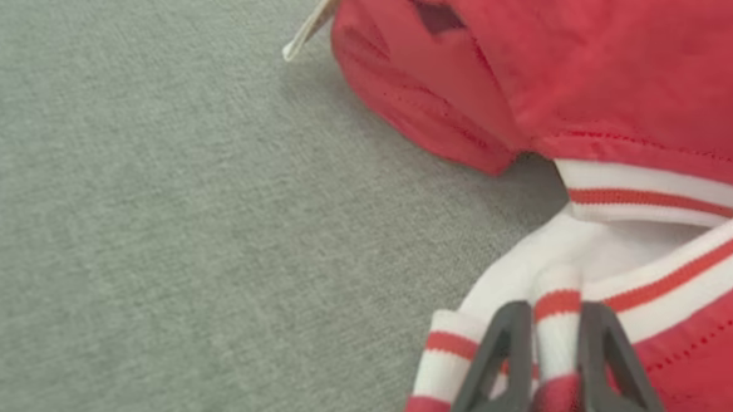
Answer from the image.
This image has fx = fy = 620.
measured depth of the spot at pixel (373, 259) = 0.152 m.
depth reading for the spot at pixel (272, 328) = 0.138 m.
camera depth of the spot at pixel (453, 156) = 0.174 m.
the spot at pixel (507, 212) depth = 0.164 m.
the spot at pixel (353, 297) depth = 0.144 m.
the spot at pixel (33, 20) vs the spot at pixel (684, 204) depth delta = 0.109 m.
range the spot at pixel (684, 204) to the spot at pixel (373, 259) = 0.074 m.
